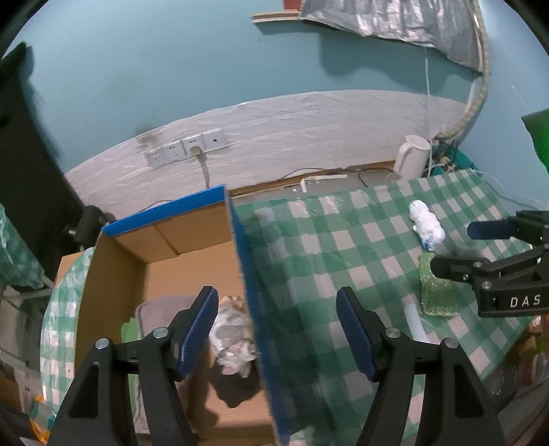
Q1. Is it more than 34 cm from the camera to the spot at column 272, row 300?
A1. no

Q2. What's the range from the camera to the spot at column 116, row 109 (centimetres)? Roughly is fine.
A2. About 57 cm from the camera.

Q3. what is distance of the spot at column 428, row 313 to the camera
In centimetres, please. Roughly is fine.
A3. 23 cm.

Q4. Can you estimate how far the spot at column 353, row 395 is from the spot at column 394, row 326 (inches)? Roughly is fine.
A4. Roughly 4 in in a straight line.

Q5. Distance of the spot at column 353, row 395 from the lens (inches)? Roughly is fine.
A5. Looks like 7 in.

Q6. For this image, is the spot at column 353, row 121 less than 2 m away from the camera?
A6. yes

